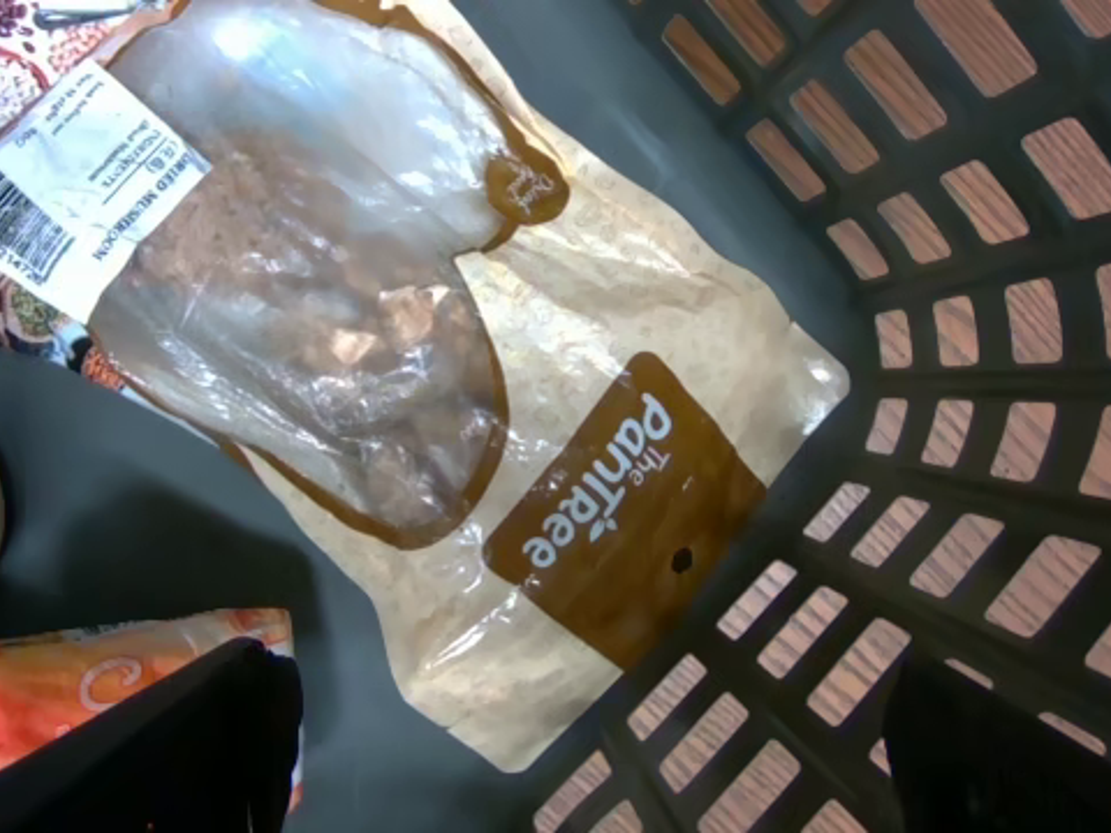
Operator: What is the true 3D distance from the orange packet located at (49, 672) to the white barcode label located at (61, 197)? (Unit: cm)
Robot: 10.3
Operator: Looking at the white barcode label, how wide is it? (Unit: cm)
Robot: 4.8
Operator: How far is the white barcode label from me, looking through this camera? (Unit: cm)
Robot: 16.5
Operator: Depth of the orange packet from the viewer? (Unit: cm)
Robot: 15.7
